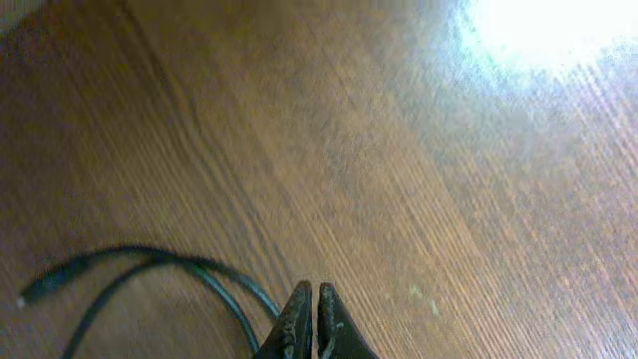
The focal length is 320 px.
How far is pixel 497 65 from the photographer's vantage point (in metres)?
0.169

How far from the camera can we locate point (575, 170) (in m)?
0.167

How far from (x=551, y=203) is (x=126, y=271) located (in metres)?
0.256

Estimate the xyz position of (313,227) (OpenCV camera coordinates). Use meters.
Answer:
(-0.002, 0.029, 0.189)

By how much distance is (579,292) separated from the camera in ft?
0.557

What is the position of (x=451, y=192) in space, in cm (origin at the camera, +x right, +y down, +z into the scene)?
(7.4, 0.8, 17.7)

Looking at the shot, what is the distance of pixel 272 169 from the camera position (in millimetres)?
190

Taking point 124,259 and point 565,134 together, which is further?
point 124,259

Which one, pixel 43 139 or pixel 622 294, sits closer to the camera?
pixel 622 294

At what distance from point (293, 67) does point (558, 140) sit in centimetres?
14.7

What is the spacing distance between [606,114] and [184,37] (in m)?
0.235

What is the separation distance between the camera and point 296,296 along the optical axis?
8.0cm

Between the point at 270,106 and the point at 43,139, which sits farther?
the point at 43,139

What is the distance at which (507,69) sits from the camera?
16.9cm

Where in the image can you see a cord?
(150, 261)

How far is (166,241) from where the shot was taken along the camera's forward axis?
8.01 inches

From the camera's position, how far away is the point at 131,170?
204 mm

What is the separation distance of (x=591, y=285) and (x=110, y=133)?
0.292 metres
